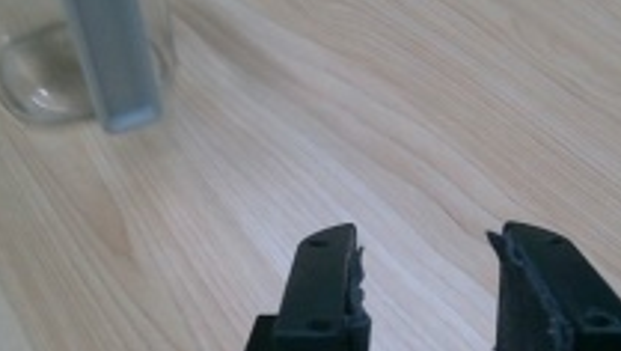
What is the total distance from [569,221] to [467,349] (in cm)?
7.7

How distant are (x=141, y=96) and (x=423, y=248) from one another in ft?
0.381

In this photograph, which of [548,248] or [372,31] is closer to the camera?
[548,248]

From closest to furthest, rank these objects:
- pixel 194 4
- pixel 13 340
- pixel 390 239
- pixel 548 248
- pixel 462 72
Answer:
pixel 548 248
pixel 13 340
pixel 390 239
pixel 462 72
pixel 194 4

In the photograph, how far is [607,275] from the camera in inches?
9.05

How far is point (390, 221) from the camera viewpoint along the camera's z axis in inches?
9.67

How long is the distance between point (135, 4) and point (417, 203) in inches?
4.84

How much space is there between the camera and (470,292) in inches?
8.77

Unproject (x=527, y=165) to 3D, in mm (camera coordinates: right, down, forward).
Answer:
(93, -5, 270)

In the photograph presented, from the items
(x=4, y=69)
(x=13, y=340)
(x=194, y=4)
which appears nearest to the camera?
(x=13, y=340)

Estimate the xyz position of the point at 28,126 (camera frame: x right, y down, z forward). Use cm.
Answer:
(-11.3, -1.9, 27.6)

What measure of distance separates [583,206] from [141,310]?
174mm

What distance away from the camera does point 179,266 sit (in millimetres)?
229

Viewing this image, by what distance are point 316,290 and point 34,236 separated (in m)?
0.181

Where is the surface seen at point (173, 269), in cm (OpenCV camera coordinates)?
(-4.7, 3.3, 22.8)

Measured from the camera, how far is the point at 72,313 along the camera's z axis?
21.4 cm

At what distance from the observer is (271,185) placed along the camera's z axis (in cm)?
25.7

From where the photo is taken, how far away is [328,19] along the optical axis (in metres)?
0.339

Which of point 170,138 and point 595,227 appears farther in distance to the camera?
point 170,138

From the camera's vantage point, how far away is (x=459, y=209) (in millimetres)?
251

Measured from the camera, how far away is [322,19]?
33.9 cm

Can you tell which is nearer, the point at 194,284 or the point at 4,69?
the point at 194,284

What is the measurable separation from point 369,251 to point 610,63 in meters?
0.182
